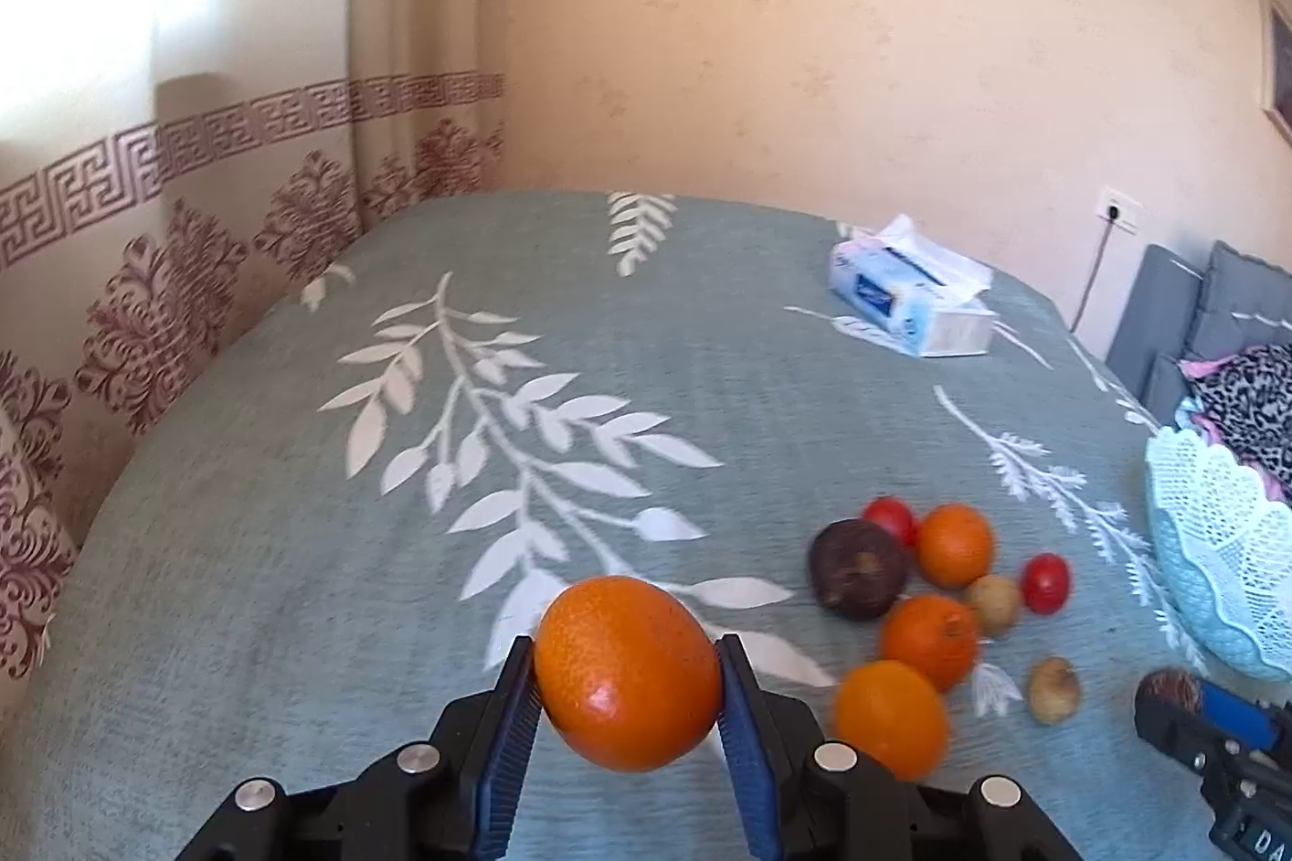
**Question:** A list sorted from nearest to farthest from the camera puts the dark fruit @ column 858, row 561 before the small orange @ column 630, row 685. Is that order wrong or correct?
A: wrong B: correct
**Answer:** A

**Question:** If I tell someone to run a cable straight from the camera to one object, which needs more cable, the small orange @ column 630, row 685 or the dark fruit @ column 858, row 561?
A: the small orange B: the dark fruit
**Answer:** B

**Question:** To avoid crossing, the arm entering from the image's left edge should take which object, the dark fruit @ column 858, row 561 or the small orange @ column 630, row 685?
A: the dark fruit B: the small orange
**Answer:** B

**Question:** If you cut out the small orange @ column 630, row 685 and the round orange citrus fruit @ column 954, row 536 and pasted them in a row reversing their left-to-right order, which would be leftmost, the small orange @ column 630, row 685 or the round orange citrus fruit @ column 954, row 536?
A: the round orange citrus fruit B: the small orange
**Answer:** A

